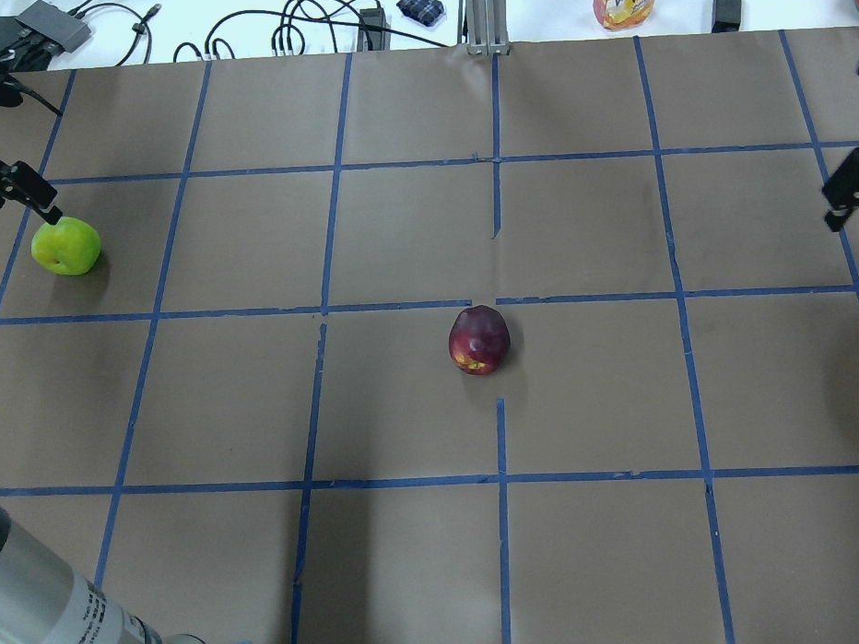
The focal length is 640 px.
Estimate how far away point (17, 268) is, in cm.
95.1
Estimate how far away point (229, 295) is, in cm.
91.0
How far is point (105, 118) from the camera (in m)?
1.060
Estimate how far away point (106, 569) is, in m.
0.766
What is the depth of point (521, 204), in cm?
94.5
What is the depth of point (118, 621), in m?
0.446
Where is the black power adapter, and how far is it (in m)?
(380, 40), 1.160 m
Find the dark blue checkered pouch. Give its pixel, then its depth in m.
(426, 10), 1.210 m
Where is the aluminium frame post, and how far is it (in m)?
(483, 2), 0.974 m
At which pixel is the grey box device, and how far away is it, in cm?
(68, 30), 122.7 cm
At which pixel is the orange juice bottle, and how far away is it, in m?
(617, 5), 1.147 m
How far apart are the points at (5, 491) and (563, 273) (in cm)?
77.6
